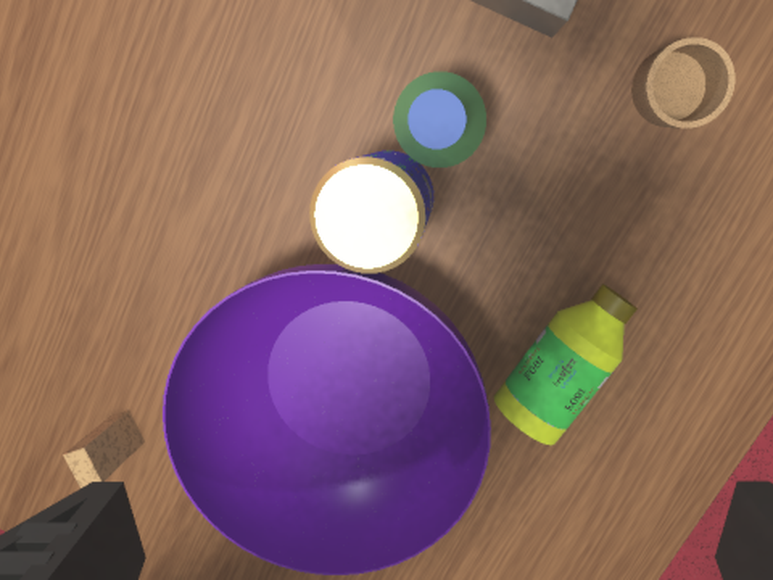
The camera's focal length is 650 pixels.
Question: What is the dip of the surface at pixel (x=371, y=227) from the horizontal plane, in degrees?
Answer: 0

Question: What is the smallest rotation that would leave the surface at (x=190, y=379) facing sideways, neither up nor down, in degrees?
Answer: 12

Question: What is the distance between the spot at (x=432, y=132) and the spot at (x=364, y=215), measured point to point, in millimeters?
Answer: 61

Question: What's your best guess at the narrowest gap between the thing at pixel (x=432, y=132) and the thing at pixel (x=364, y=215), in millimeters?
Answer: 6

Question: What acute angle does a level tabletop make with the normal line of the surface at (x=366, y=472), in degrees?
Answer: 48

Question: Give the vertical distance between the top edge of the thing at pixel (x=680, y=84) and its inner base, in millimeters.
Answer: 39

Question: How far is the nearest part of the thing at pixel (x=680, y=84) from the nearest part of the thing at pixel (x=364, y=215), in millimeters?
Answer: 152

